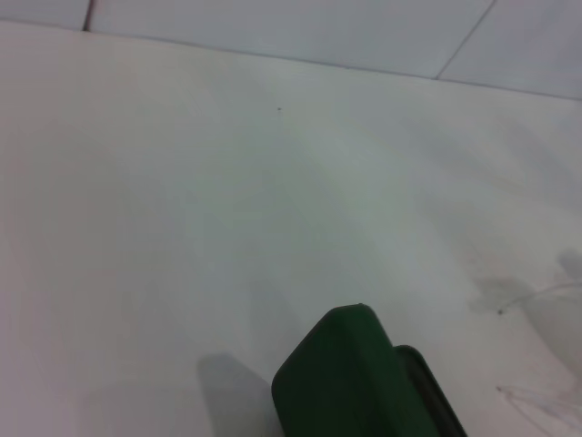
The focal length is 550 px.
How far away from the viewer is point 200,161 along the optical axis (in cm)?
37.1

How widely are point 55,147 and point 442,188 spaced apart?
12.54 inches

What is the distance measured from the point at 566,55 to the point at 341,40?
1.271 ft

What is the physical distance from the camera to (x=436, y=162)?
0.52 meters

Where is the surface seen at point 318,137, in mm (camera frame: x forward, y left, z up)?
(455, -28, 69)

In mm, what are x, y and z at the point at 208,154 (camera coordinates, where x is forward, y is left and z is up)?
(380, 52, 46)

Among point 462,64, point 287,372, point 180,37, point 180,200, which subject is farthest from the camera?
point 462,64

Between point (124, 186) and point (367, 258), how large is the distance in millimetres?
167

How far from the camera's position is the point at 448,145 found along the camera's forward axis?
21.90 inches

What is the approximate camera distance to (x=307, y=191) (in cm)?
39.9

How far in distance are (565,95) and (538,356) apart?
56.8 cm

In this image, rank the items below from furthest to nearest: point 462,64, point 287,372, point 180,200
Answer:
point 462,64, point 180,200, point 287,372

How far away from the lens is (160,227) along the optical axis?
320mm

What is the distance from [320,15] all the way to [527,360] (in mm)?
321

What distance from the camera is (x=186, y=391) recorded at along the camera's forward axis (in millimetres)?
264

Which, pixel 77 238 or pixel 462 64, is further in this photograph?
pixel 462 64

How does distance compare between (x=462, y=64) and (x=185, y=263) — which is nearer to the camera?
(x=185, y=263)

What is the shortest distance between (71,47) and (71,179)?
128mm

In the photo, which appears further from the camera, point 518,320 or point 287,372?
point 518,320

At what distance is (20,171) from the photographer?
0.998 ft

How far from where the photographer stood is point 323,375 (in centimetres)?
23.0

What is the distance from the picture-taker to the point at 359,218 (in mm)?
405

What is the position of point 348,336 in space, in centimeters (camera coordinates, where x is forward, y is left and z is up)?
(21.8, -2.5, -4.5)
